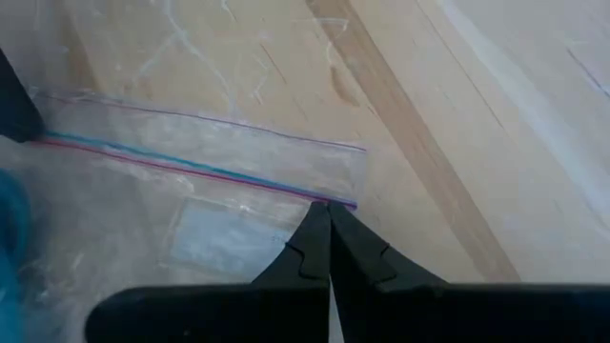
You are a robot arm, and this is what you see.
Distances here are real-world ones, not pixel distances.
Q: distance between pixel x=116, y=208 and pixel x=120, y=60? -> 7.0 centimeters
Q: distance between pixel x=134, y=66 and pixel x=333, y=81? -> 9.4 centimeters
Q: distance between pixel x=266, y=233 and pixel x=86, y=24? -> 13.0 centimeters
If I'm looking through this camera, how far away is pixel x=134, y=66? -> 14.5 centimeters
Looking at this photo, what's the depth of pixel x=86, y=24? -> 14.4 centimeters
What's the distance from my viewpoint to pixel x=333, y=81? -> 13.6 centimeters
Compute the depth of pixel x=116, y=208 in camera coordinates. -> 13.6 centimeters
